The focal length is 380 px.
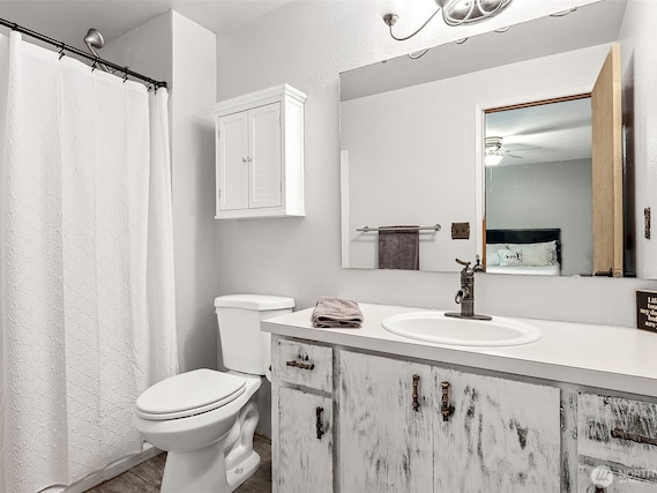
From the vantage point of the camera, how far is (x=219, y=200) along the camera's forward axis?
2.22m

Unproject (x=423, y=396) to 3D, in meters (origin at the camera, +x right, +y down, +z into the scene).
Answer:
(0.29, 0.46, 1.18)

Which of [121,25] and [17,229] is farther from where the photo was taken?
[121,25]

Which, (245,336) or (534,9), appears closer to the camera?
(534,9)

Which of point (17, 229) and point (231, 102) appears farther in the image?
point (231, 102)

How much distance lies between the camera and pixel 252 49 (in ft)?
7.64

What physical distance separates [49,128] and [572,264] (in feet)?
7.34

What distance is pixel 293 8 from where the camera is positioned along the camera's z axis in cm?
215

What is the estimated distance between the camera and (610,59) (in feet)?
4.43

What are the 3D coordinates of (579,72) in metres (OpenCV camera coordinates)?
(0.92, -0.64, 1.41)

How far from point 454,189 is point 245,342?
4.23 feet

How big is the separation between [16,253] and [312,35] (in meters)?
1.74

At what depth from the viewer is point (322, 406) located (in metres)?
1.38

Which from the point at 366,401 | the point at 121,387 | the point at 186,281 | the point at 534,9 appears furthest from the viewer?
the point at 186,281

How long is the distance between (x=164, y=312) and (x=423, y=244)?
1.41 metres

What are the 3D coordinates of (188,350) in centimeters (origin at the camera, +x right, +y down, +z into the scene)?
(-85, 63, 231)

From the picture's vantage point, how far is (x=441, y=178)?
5.54 ft

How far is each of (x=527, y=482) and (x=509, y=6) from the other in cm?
172

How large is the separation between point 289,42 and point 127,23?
106cm

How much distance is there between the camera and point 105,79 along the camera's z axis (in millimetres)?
1907

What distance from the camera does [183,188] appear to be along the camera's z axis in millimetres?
2305

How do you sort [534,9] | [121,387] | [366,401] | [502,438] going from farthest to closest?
1. [121,387]
2. [534,9]
3. [366,401]
4. [502,438]

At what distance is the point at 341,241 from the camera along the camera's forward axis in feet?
6.52
